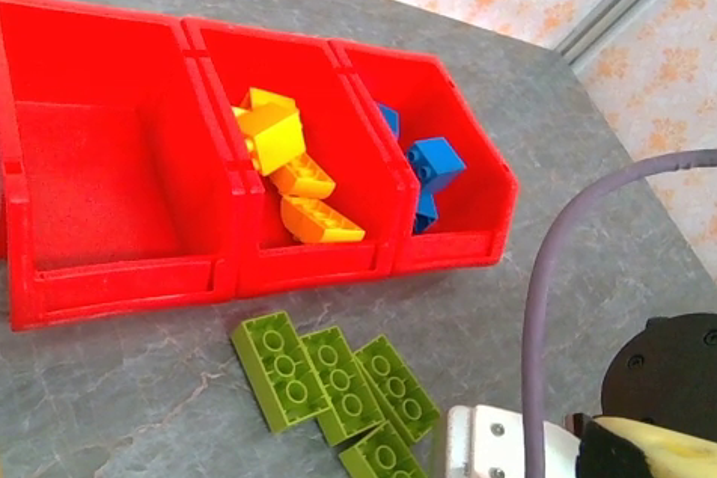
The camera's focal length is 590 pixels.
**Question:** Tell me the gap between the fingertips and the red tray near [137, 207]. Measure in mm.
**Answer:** 303mm

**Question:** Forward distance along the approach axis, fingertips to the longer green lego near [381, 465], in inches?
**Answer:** 6.8in

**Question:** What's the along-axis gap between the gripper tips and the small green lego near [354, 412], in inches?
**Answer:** 7.9in

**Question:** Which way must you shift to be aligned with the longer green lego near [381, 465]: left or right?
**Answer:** Right

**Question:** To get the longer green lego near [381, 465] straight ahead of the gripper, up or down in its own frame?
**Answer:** Down

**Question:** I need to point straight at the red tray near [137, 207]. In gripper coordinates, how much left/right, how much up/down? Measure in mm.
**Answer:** Left by 94mm / down by 79mm

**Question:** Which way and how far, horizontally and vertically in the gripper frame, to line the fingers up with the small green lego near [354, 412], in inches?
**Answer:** Right by 1.7in / down by 6.9in

